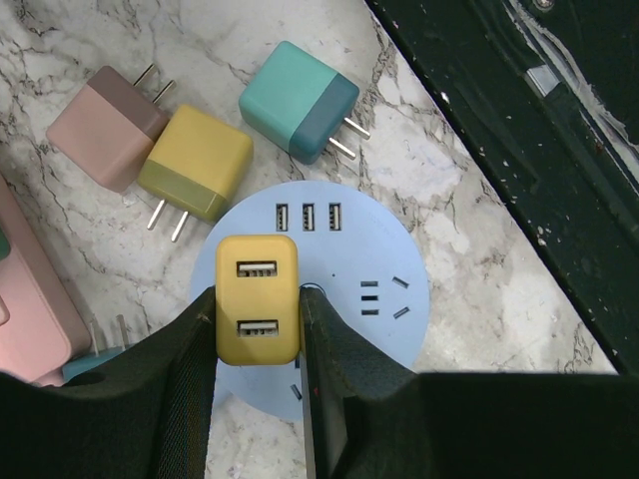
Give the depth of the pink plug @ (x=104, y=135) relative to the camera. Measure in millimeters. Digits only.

199

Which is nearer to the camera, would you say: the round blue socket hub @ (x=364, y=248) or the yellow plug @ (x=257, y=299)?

yellow plug

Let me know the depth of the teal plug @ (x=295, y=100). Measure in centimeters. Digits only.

20.1

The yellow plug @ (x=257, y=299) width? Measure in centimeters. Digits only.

2.5

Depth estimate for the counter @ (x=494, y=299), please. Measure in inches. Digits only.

8.8

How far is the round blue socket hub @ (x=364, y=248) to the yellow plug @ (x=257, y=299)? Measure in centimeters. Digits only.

8.0

